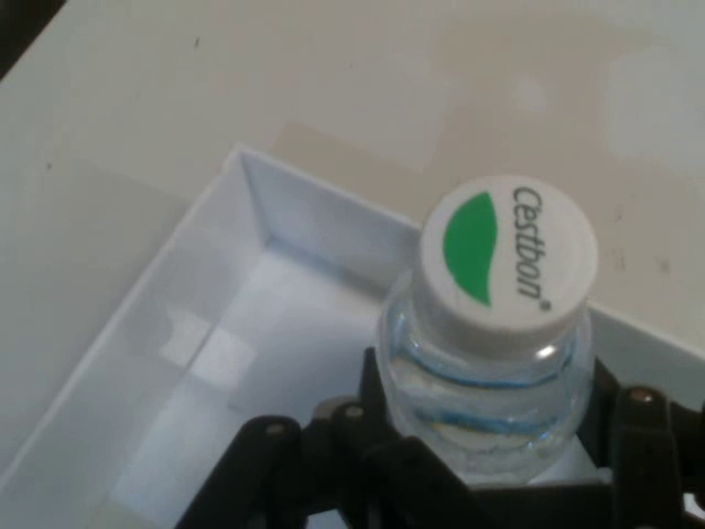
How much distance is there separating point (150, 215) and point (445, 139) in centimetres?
16.0

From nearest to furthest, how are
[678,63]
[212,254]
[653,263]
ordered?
[212,254]
[653,263]
[678,63]

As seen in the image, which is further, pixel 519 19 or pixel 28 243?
pixel 519 19

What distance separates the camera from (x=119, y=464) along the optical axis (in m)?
0.286

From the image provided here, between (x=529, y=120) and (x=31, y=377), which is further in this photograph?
(x=529, y=120)

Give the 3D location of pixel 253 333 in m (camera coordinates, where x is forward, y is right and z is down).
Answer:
(0.316, -0.047, 0.033)

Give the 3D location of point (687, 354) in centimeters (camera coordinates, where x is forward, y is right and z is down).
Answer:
(24.5, 12.2, 3.3)

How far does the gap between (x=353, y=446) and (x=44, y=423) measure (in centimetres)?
14.9

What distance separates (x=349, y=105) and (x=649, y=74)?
0.546 ft

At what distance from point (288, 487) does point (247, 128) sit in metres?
0.273

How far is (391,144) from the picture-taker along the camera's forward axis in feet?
1.176

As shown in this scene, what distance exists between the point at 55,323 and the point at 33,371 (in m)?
0.024

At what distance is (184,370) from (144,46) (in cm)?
20.0

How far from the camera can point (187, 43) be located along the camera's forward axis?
1.284 feet

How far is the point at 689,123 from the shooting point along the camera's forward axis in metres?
0.358

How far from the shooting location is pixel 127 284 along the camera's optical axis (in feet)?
1.083

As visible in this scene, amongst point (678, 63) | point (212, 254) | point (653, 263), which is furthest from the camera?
point (678, 63)

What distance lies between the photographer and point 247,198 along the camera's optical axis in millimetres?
296

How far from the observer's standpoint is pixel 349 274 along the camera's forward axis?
1.067ft

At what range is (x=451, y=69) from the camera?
0.377 metres

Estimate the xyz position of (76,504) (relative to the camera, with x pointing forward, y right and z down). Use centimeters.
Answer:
(26.6, -10.9, 9.5)

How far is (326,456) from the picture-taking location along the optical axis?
12.7 cm
